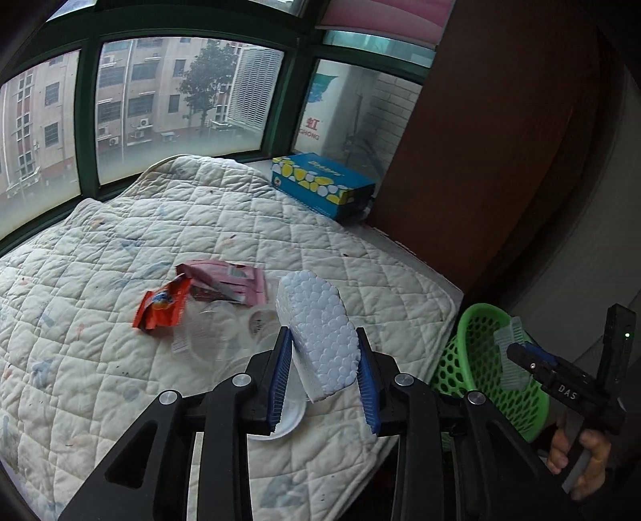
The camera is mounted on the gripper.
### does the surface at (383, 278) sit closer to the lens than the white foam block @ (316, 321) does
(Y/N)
N

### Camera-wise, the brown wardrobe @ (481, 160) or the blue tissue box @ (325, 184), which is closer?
brown wardrobe

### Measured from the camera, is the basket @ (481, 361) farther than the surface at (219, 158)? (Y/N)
N

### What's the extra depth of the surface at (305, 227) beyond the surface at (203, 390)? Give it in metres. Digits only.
0.272

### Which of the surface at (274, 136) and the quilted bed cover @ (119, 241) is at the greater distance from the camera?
surface at (274, 136)

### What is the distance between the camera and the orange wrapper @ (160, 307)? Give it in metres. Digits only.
0.215

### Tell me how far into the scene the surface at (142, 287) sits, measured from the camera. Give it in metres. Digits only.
0.294

